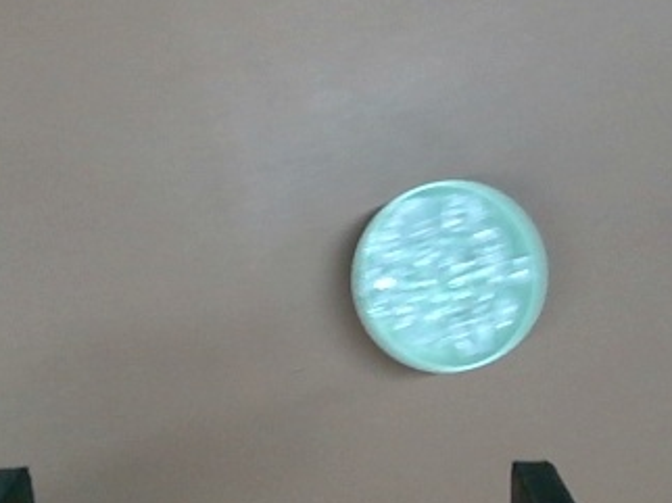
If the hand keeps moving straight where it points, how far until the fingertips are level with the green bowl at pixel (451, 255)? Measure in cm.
42.2 cm.
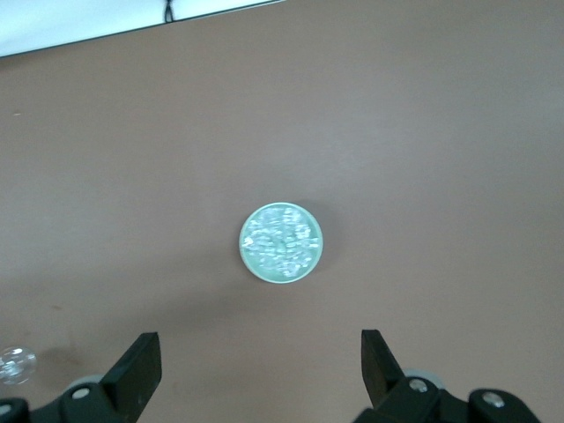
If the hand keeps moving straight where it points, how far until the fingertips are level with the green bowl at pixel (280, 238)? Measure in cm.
41.3 cm.
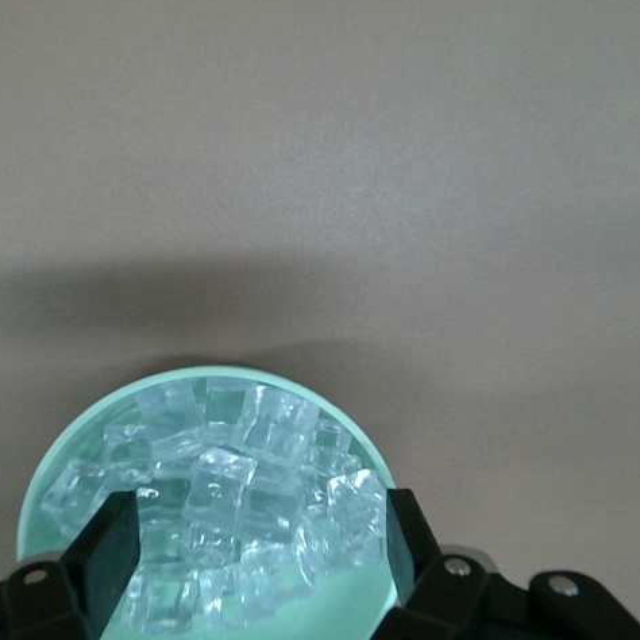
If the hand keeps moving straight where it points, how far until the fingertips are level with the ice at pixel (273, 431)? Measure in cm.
2.7 cm.
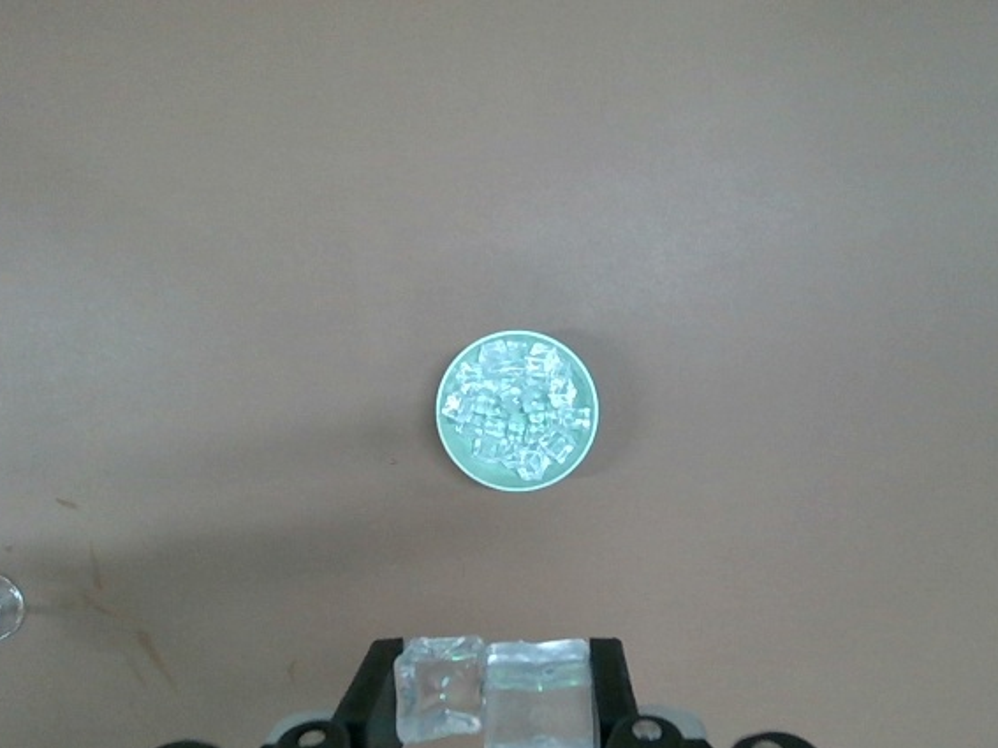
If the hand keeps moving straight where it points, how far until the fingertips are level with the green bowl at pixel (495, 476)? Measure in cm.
41.3 cm.
